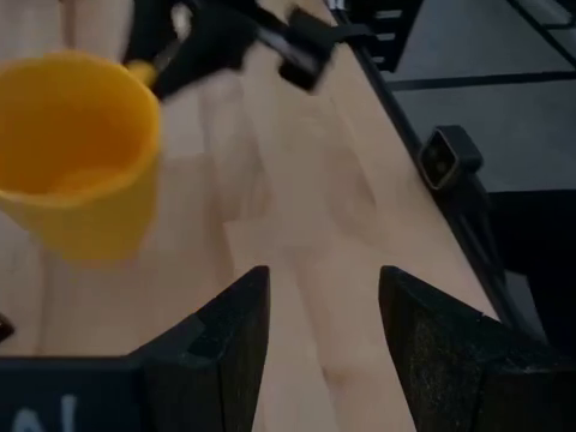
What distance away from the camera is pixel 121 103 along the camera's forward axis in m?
0.200

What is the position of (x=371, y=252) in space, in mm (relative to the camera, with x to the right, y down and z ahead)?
(70, 31, 326)

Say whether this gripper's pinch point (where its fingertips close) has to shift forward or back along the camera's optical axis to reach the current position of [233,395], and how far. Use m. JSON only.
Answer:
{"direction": "back", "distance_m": 0.043}

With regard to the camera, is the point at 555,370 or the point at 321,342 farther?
the point at 321,342

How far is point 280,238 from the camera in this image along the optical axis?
1.066ft

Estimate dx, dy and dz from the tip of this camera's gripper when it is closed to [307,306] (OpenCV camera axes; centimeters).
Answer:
(0.3, 4.8, 18.4)

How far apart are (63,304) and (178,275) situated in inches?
3.17

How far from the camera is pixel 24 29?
0.449 meters

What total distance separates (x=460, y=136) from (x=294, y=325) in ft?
0.716

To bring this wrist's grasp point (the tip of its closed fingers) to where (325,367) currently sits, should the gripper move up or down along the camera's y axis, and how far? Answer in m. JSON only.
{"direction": "down", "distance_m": 0.085}

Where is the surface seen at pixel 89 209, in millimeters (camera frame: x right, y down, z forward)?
(-80, -3, 158)

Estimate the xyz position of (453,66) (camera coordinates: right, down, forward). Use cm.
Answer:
(85.8, -77.6, 199.7)

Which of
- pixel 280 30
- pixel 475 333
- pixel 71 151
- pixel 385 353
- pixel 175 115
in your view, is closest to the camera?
pixel 475 333

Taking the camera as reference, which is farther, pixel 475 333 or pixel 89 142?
pixel 89 142

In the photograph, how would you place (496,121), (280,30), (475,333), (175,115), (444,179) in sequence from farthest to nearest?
(496,121)
(175,115)
(444,179)
(280,30)
(475,333)

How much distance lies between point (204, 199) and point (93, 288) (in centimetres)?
11.2

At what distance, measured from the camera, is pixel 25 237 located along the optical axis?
0.992 ft

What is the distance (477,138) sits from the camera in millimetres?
1693

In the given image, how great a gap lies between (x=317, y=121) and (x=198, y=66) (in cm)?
19.6

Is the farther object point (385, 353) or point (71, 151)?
point (385, 353)

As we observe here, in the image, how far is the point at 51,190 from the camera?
0.692 feet

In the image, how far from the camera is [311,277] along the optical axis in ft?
1.008

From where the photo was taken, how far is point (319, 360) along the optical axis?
0.271 metres

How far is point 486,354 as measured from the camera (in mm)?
60

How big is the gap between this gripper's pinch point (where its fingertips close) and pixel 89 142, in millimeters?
173

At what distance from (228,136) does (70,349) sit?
22.7 centimetres

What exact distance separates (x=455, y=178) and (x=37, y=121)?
0.307m
